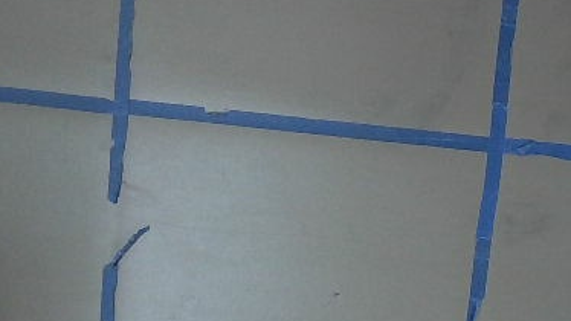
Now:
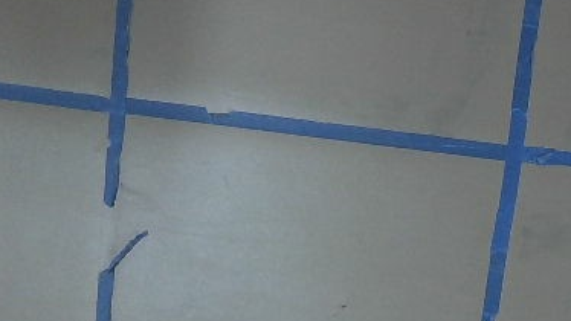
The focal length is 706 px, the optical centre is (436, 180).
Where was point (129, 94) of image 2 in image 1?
[131, 95]
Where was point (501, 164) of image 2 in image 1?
[484, 155]
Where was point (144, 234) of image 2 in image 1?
[146, 229]
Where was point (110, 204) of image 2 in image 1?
[114, 200]
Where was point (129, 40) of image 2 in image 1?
[131, 45]
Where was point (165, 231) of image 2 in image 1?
[166, 225]
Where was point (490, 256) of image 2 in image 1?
[476, 243]
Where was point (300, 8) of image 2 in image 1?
[291, 12]
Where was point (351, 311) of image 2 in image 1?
[345, 298]
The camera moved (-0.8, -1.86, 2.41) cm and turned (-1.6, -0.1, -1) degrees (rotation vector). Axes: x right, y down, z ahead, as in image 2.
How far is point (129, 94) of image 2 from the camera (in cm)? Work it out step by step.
Match in image 1: (131, 95)
Lens distortion: small
Corrected for the turn = (131, 95) rotated by (1.6, 0.1, 1) degrees = (133, 70)
Shift in y = 70 - 94 = -24 px
Pixels from centre = 70 - 180 = -110 px
Depth = (focal length · move down - pixels from centre · move ahead) / shift = (706 · (-1.86) - (-110) · 2.41) / (-24) = (-1313.16 - (-265.1)) / (-24) = -1048.06 / (-24) = 43.7 cm
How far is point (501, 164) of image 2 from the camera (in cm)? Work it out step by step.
Match in image 1: (484, 155)
Lens distortion: small
Corrected for the turn = (484, 155) rotated by (1.6, 0.1, 1) degrees = (486, 136)
Shift in y = 136 - 164 = -28 px
Pixels from centre = 136 - 180 = -44 px
Depth = (focal length · move down - pixels from centre · move ahead) / shift = (706 · (-1.86) - (-44) · 2.41) / (-28) = (-1313.16 - (-106.04)) / (-28) = -1207.12 / (-28) = 43.1 cm
